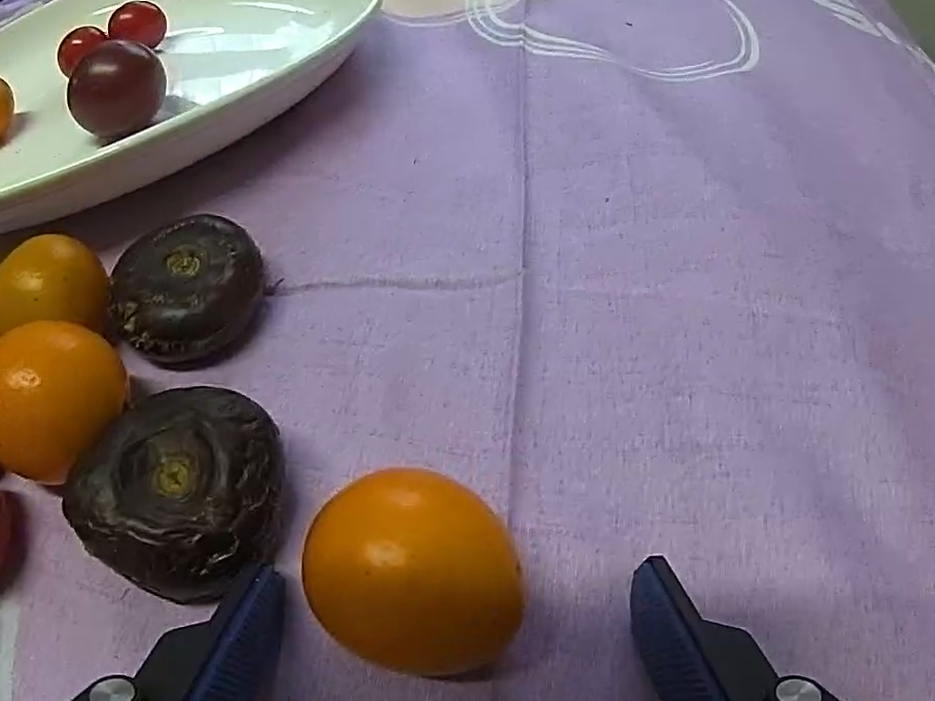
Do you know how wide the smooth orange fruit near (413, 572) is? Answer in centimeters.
3.8
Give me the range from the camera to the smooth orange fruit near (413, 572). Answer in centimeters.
9.6
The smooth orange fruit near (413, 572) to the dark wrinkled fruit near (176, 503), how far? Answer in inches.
1.9
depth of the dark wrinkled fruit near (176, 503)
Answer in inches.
4.3
